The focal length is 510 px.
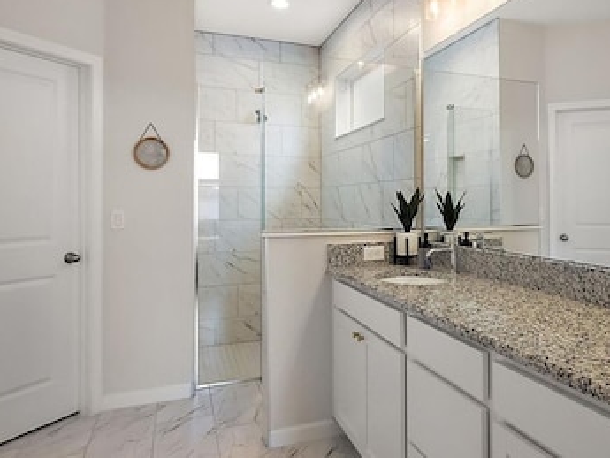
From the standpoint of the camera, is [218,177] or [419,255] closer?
[419,255]

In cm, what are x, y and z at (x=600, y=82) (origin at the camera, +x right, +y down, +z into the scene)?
(93, -46, 143)

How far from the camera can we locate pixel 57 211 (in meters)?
3.03

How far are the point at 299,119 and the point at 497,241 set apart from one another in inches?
73.8

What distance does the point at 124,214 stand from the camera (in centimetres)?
321

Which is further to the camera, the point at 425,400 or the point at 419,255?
the point at 419,255

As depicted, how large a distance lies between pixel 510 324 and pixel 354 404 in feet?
3.55

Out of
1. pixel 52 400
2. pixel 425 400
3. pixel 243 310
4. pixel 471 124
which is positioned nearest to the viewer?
pixel 425 400

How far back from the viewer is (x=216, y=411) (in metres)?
3.09

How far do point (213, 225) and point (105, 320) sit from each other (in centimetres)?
121

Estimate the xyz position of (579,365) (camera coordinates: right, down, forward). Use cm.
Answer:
(54, 27, 93)

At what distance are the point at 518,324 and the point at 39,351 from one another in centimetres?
260

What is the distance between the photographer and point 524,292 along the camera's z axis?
173 centimetres

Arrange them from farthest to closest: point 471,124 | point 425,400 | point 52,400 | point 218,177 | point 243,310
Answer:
point 243,310 > point 218,177 > point 52,400 > point 471,124 > point 425,400

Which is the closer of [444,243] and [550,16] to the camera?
[550,16]

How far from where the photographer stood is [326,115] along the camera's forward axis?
3.65 metres

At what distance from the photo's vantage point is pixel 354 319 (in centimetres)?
217

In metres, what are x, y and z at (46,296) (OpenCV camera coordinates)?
(-1.30, 0.34, 3.03)

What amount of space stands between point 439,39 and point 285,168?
3.55 feet

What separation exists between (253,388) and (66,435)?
0.99 meters

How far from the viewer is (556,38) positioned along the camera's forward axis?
166 centimetres

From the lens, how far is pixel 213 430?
9.26 feet

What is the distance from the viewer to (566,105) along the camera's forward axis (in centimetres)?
159
